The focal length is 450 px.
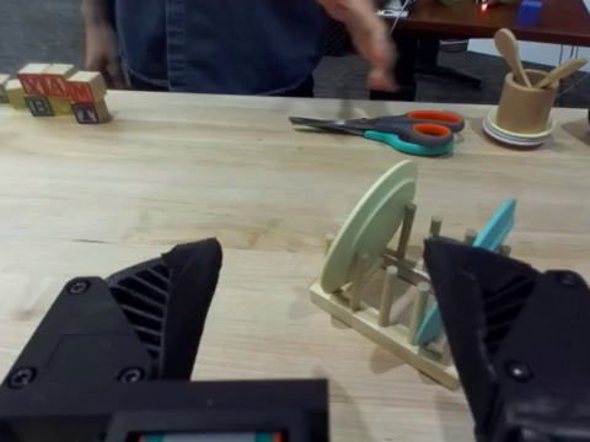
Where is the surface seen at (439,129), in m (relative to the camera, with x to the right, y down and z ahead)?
(0.170, -0.108, 0.520)

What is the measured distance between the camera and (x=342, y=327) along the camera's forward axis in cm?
34.3

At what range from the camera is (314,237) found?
1.379ft

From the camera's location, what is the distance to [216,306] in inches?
14.33

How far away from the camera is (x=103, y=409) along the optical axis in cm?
10.5

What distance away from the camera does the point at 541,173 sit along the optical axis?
0.49 meters

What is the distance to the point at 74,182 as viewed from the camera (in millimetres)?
500

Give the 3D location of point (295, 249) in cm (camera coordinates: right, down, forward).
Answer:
(0.1, 2.6, 41.0)

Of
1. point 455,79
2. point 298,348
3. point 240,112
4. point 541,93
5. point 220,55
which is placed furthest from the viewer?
point 455,79

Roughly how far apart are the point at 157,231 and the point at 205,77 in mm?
389

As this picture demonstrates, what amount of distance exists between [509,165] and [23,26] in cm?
419.0

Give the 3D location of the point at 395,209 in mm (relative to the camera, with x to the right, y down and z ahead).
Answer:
(70, -8, 312)

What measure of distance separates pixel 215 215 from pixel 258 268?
0.09 metres

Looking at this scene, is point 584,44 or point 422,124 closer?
point 422,124

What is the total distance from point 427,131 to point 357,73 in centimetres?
221.3

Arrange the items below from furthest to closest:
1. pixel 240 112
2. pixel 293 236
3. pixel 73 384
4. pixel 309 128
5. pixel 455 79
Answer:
pixel 455 79 → pixel 240 112 → pixel 309 128 → pixel 293 236 → pixel 73 384

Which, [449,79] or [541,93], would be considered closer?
[541,93]

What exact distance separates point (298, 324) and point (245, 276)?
0.07 m

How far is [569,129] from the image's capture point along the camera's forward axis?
562 mm

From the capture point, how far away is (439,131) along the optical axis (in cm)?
52.0

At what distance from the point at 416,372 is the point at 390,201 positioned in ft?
0.40

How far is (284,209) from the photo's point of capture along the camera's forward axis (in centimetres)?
45.4

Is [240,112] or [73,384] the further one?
[240,112]
